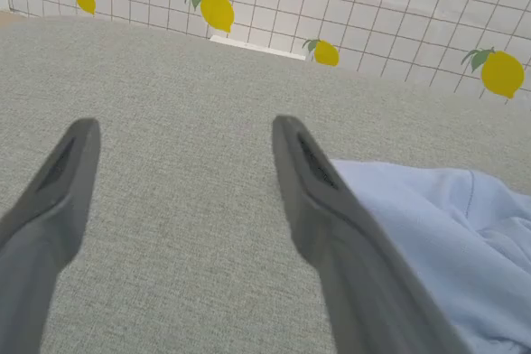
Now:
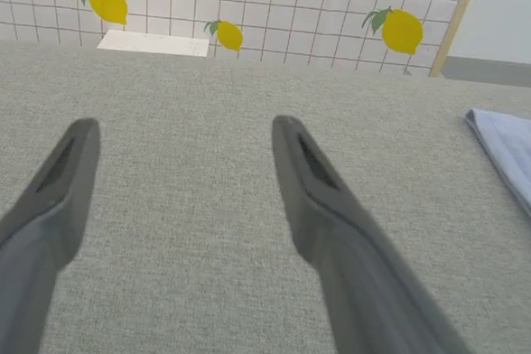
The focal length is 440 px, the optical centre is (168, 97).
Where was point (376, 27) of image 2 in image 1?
[475, 66]
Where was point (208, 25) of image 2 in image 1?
[307, 43]
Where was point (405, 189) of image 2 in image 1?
hidden
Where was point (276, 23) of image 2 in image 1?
[374, 49]
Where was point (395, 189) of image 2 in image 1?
hidden
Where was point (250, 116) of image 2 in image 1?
[365, 111]
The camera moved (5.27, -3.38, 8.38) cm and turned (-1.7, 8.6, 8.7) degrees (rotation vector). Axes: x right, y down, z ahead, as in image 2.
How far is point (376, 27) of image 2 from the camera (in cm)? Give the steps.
Match in image 1: (475, 66)
Lens distortion: small
With the camera's turn undone = (475, 66) rotated by (1.7, -8.6, -8.7) degrees = (378, 18)
Disparity in y = 18 - 27 = -9 px, too small to triangulate
Estimated depth: about 85.3 cm
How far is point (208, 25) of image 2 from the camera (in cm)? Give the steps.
Match in image 1: (307, 43)
Lens distortion: small
With the camera's turn undone = (307, 43) rotated by (1.7, -8.6, -8.7) degrees = (228, 17)
Disparity in x = 228 - 208 = 20 px
Pixels from centre = 228 - 168 = 60 px
Depth = (focal length * move right - pixels from centre * move ahead) / disparity = (440 * 5.27 - 60 * 8.38) / 20 = (2318.8 - 502.8) / 20 = 1816 / 20 = 90.8 cm
